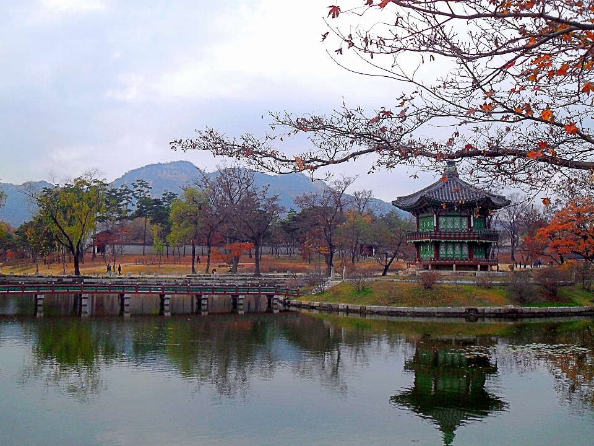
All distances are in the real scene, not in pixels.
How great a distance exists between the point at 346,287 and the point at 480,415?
25030 mm

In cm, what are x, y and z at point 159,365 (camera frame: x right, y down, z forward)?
(-474, 489, 1862)

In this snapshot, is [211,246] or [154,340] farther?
[211,246]

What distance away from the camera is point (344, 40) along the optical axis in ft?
20.8

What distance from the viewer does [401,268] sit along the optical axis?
61844 millimetres

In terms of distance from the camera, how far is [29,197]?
51.1 metres

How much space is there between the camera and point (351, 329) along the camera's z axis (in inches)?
1086

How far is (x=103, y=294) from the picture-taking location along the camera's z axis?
1892 inches

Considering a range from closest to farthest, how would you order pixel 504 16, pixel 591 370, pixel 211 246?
1. pixel 504 16
2. pixel 591 370
3. pixel 211 246

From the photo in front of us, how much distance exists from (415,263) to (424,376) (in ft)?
91.3

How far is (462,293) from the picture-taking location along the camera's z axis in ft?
116

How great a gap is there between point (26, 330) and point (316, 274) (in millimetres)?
23005

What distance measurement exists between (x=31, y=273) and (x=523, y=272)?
5049 centimetres

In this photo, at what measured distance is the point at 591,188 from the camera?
30.6 ft

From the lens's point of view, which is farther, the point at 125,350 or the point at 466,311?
the point at 466,311

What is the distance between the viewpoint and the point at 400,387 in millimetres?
16328

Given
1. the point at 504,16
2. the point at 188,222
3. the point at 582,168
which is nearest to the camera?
the point at 504,16

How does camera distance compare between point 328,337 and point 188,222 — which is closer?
point 328,337

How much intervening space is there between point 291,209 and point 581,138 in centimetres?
7069

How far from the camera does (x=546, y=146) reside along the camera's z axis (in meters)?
6.45

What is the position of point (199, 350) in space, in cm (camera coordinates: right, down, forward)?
(-387, 505, 2148)

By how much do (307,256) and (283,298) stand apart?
3053 cm

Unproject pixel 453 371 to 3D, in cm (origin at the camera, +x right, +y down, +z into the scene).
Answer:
(523, 498, 1811)
